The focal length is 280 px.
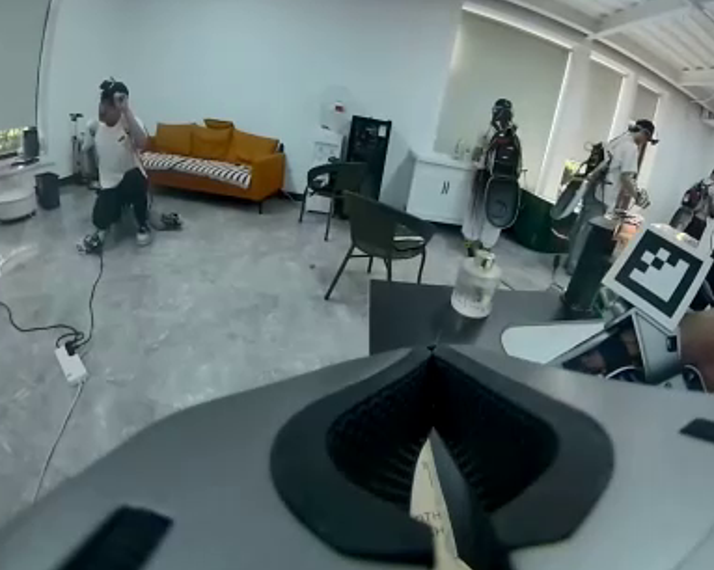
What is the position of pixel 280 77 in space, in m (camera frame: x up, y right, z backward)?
(2.063, -0.899, -2.428)

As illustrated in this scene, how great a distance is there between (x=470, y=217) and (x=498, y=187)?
537 millimetres

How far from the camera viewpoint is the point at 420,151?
2.734 metres

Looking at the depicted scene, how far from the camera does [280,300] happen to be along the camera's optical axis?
164.3cm

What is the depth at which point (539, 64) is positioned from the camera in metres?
2.157

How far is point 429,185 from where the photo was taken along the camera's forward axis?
2.520 m

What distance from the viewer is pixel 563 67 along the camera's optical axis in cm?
213.2

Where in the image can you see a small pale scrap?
(442, 535)

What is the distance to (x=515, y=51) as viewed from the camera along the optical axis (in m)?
2.120

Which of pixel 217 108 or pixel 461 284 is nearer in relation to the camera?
pixel 461 284

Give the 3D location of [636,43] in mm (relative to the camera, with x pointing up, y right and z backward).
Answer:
(2788, 3325, -1494)

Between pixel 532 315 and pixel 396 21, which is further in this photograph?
pixel 396 21

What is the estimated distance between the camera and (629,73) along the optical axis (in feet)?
6.246

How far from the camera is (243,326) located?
143.7cm

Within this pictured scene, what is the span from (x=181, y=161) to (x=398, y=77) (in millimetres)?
2359

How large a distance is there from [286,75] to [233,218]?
156.1 cm

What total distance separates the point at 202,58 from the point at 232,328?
2912mm

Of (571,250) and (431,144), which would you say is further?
(431,144)
